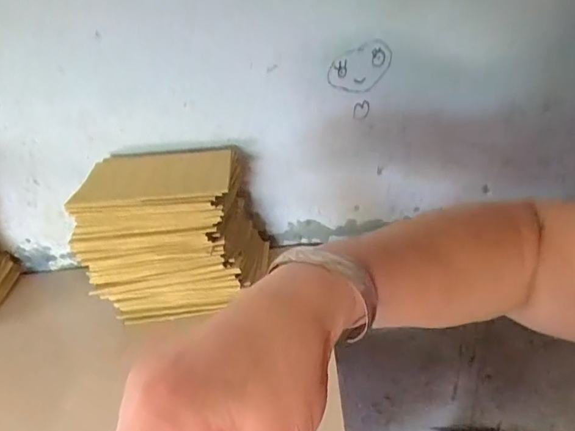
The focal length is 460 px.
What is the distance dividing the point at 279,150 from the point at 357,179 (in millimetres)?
132

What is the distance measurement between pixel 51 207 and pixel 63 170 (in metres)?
0.07

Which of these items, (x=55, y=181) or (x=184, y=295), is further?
(x=55, y=181)

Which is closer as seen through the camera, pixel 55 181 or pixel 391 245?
pixel 391 245

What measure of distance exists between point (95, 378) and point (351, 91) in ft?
2.18

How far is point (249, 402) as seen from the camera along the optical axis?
17.6 cm

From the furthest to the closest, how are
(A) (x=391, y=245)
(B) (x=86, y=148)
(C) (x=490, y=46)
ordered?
(B) (x=86, y=148) → (C) (x=490, y=46) → (A) (x=391, y=245)

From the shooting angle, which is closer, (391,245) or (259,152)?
(391,245)

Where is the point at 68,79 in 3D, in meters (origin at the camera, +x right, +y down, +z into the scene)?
(-0.299, -0.186, 0.633)

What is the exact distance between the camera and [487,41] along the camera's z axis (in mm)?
428

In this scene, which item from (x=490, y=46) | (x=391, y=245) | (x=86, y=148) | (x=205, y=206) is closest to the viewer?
(x=391, y=245)

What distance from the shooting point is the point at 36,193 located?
0.72 meters

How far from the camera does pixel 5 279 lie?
0.76 meters

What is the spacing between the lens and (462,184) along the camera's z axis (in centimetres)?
73.4

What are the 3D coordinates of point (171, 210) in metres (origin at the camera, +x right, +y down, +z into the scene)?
(-0.141, -0.006, 0.563)

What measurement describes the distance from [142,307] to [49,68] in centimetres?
34.6

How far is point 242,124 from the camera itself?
0.69m

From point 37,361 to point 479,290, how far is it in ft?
2.51

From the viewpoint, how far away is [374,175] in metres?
0.73

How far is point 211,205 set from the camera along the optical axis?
0.55 metres

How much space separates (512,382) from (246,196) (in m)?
0.77

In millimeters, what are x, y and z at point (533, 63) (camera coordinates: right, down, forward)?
(288, -178, 542)

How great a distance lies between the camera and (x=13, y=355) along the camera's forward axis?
78.1 centimetres
